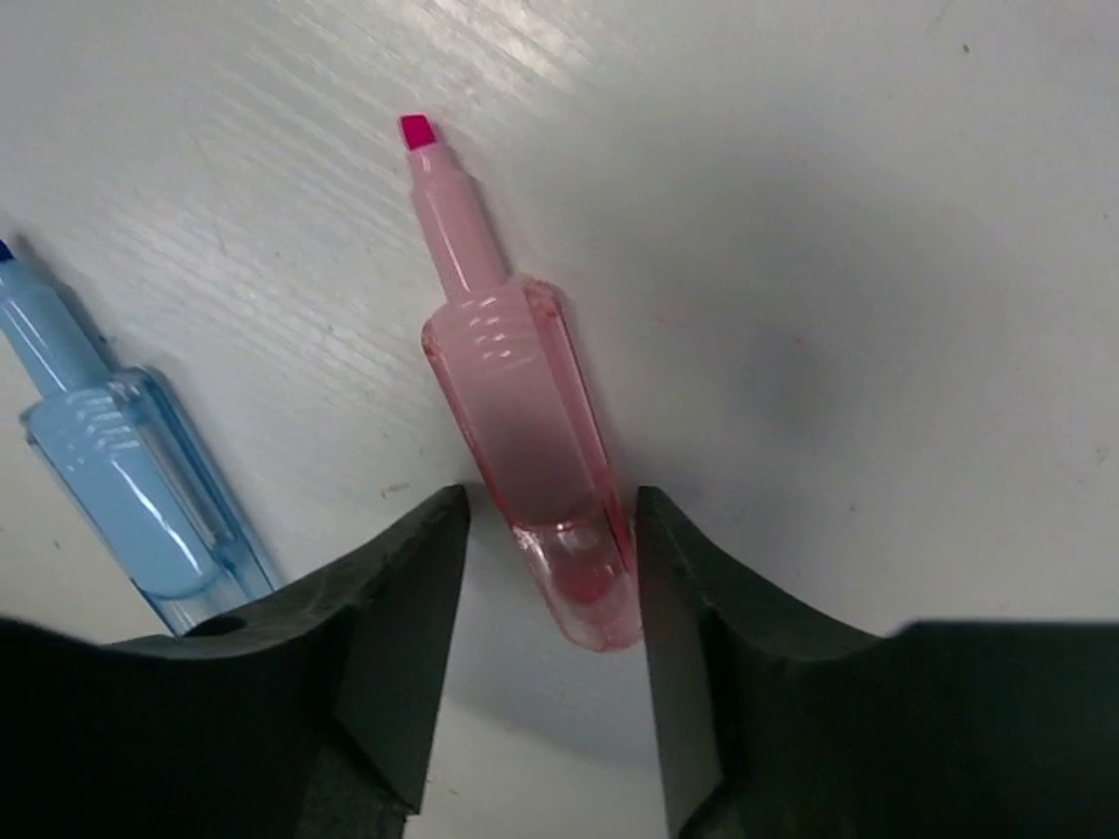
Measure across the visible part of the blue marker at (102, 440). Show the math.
Physical span ≈ 2.6 cm
Opposite edges: (57, 474), (168, 392)
Span in pixels = sqrt((168 - 57)^2 + (474 - 392)^2) = 138 px
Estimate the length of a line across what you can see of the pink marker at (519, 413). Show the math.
Physical span ≈ 11.5 cm
Opposite edges: (431, 125), (591, 648)
Span in pixels = sqrt((591 - 431)^2 + (648 - 125)^2) = 547 px
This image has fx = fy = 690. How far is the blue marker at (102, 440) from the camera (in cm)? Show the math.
Distance = focal length * physical span / span in pixels = 690 * 2.6 / 138 = 13.0 cm
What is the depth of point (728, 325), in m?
0.134
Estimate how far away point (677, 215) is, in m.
0.126
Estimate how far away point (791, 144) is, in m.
0.121
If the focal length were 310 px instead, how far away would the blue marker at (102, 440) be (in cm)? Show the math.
Distance = focal length * physical span / span in pixels = 310 * 2.6 / 138 = 5.8 cm
